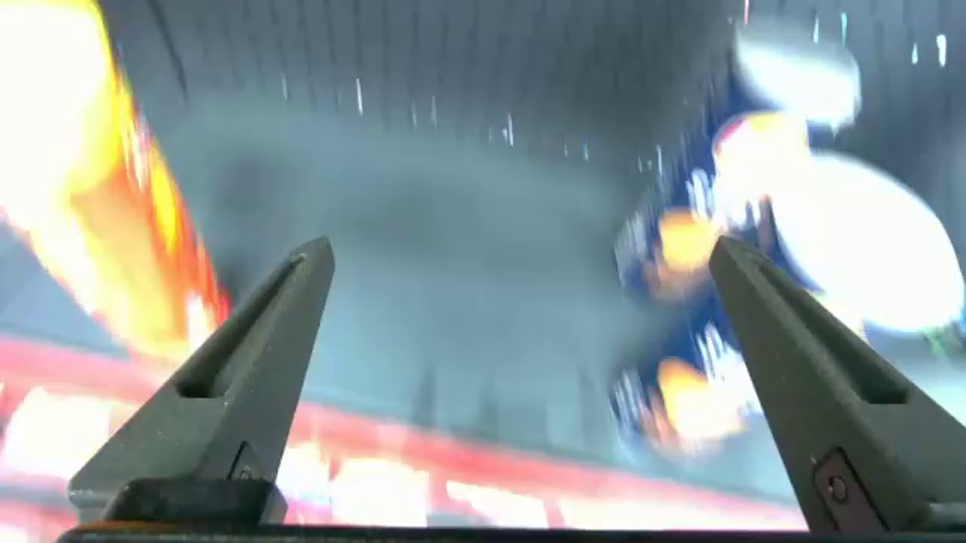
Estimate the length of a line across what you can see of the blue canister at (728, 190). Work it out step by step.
Actual span ≈ 20.9 cm
Endpoints: (666, 298), (814, 42)
Span in the image = √((814 - 666)² + (298 - 42)²) = 296 px
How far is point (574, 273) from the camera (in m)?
0.43
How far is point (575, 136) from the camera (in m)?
0.48
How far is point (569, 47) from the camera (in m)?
0.42
